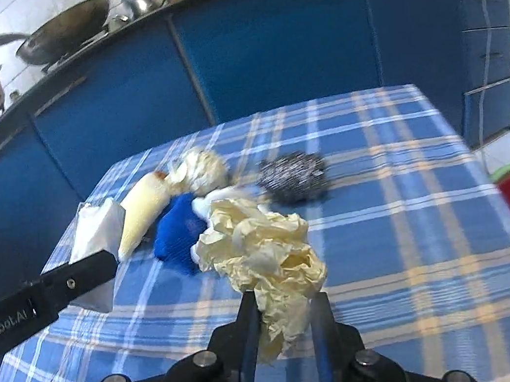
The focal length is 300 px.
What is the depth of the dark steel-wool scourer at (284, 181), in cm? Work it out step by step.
Physical size ≈ 6.3 cm
Opposite edges: (260, 189), (327, 170)
Size in the image = √((327 - 260)² + (189 - 170)²) = 70 px
Depth = focal length × physical size / size in the image = 300 × 6.3 / 70 = 27.0 cm
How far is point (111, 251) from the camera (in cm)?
16.5
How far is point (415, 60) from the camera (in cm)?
74.1
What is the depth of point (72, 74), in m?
0.46
